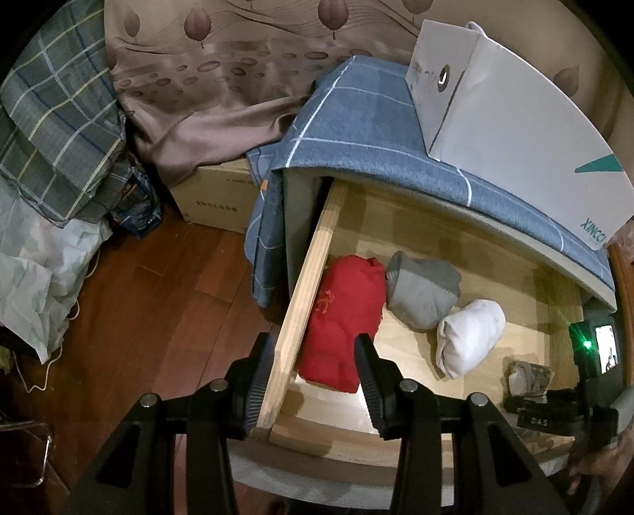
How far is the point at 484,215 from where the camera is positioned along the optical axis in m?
0.144

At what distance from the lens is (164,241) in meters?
0.634

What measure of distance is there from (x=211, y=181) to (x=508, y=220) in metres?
0.529

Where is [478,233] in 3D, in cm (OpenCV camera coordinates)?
(24.9, -5.9, 30.3)

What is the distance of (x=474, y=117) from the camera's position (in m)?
0.117

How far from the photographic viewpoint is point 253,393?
0.076 m

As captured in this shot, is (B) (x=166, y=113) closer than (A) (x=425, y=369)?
No

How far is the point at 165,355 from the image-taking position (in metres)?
0.495

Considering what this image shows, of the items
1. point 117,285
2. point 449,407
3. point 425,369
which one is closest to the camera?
point 449,407

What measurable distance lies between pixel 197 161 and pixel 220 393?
1.670 ft

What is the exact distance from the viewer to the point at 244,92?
425 mm

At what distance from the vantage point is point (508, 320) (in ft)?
0.837

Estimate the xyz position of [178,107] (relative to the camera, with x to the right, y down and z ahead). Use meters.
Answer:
(-0.340, -0.416, 0.441)

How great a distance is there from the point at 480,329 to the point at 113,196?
2.516 feet

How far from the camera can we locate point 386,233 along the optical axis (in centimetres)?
29.5

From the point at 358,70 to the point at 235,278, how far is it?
1.723ft

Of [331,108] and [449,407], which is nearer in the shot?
[449,407]

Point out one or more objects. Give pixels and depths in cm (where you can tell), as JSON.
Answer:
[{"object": "grey roll", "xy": [424, 293], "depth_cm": 22.8}, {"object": "brown curtain", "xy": [222, 79], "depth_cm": 38.9}, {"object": "white paper bag", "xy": [515, 139]}, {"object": "open wooden drawer", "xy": [301, 317], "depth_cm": 17.1}, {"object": "wooden floor", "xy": [139, 317], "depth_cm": 52.8}, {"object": "white roll", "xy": [472, 341], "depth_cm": 19.6}]
